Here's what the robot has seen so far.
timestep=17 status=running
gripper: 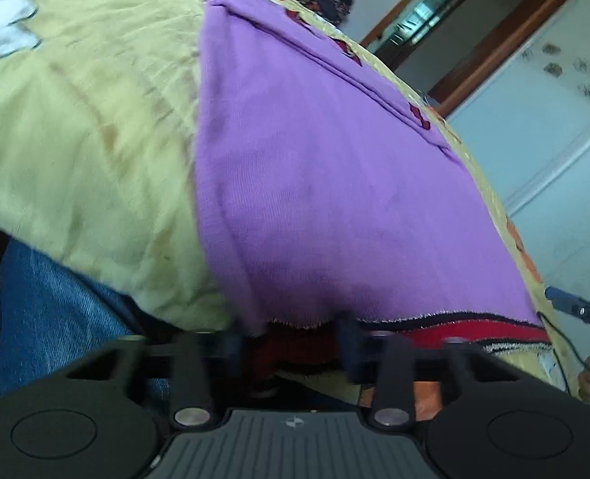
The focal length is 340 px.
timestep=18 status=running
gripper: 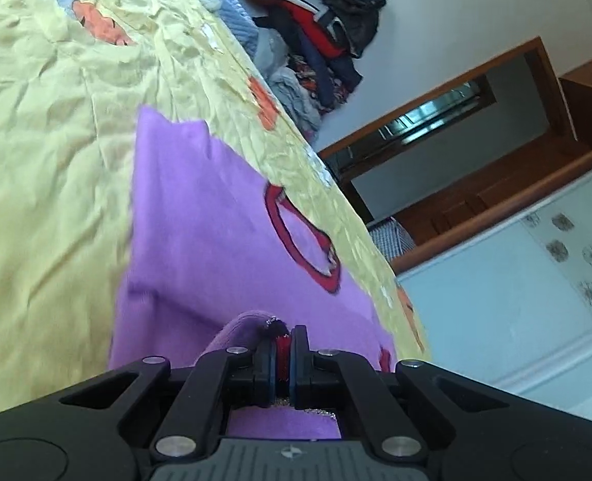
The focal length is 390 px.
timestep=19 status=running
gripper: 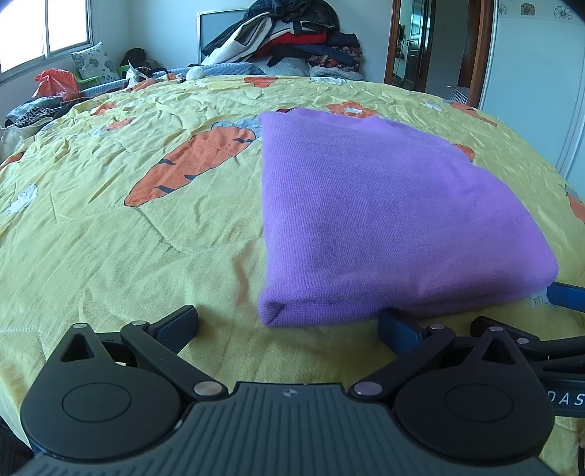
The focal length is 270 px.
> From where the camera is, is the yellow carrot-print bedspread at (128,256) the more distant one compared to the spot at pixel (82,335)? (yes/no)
yes
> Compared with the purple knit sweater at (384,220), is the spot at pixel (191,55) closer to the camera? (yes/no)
no
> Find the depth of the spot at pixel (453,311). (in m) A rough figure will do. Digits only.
0.14
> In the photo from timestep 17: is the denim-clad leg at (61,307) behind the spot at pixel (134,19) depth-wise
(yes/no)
no
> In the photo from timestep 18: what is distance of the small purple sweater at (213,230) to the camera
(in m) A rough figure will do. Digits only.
0.29
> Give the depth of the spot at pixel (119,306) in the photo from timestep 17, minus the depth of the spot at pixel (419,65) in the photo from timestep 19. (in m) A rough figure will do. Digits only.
-2.94
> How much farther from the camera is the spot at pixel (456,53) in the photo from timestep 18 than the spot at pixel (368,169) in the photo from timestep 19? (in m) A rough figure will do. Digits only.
1.98
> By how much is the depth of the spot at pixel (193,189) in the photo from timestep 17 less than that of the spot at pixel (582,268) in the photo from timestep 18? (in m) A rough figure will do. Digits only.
0.96
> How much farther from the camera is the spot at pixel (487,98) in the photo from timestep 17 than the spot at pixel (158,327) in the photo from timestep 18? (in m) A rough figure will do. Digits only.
1.17
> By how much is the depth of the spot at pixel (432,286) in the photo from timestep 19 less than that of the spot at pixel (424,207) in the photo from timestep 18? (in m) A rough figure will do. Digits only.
2.71
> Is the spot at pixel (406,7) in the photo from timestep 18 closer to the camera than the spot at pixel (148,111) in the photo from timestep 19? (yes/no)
no
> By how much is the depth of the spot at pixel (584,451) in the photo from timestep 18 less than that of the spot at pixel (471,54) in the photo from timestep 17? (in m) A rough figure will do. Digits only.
2.37
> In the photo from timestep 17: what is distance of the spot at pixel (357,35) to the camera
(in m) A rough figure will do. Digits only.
2.28
